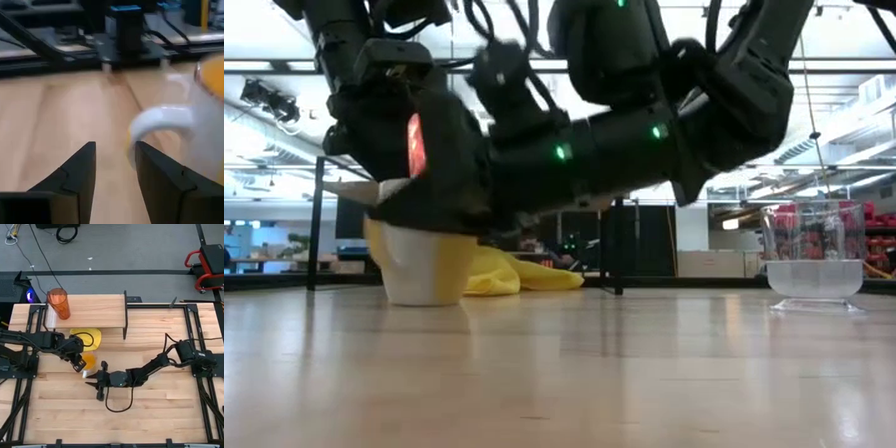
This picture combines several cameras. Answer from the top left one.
Determine the left-right offset of the white handle at pixel (157, 125) from the fingertips. Answer in cm. Use signs: + is right.
=> 2.0
